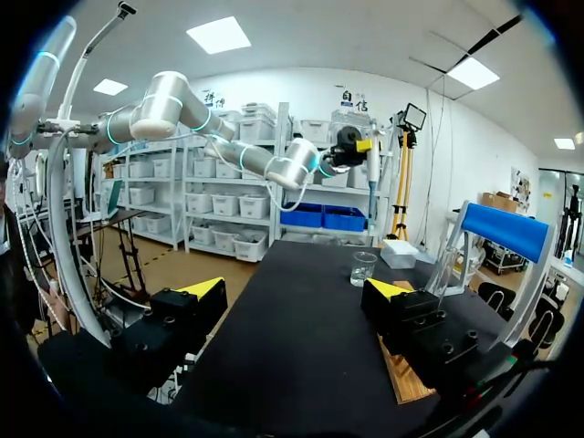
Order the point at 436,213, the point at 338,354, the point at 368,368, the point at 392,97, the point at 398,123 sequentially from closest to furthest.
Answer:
the point at 368,368 → the point at 338,354 → the point at 398,123 → the point at 392,97 → the point at 436,213

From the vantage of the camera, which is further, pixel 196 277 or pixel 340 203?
pixel 340 203

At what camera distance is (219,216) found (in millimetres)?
2045

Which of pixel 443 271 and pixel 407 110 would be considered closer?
pixel 443 271

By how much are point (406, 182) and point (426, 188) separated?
667 mm

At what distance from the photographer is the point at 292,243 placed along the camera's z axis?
79.6 centimetres

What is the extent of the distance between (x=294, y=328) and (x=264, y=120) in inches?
78.88

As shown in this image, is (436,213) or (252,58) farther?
(436,213)

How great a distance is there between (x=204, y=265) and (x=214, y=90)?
2.48 m

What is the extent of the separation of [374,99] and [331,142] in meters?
1.10

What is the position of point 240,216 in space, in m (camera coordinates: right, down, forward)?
(-0.620, 0.042, 2.093)

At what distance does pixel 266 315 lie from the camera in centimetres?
35.6

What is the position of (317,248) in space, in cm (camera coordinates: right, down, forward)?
(8.4, 14.1, 75.3)

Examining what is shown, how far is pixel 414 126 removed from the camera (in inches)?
57.37

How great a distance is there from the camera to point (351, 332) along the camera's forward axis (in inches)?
12.17

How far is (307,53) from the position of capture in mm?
1786

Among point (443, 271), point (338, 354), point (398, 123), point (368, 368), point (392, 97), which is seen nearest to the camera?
point (443, 271)

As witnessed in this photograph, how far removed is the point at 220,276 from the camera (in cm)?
178.2

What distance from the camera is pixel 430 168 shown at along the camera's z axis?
2.18m

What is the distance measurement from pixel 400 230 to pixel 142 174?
3.55 m

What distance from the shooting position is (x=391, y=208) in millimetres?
1811

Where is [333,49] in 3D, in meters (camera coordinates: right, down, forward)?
(0.446, -1.941, 1.645)

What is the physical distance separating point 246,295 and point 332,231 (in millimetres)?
1537
